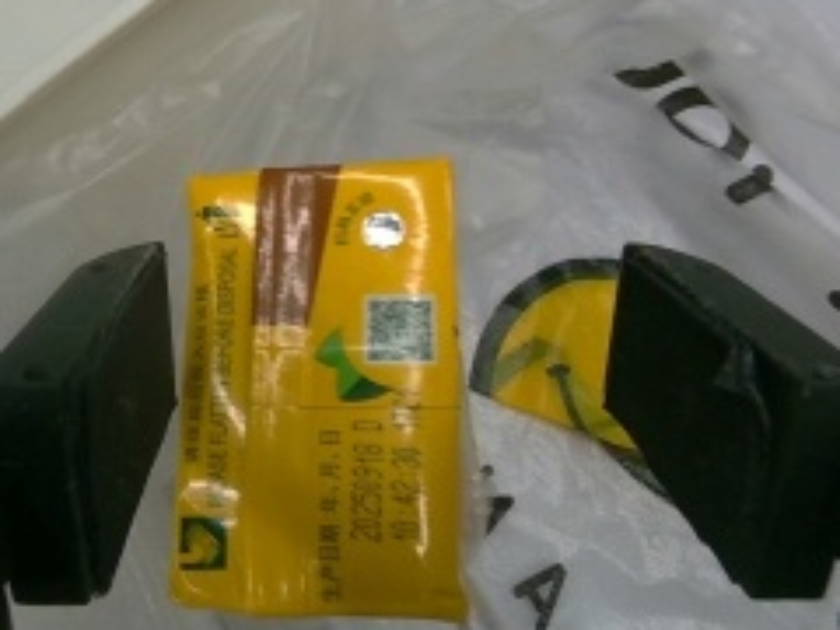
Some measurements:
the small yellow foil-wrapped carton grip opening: 0.037m.
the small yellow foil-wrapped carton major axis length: 0.062m.
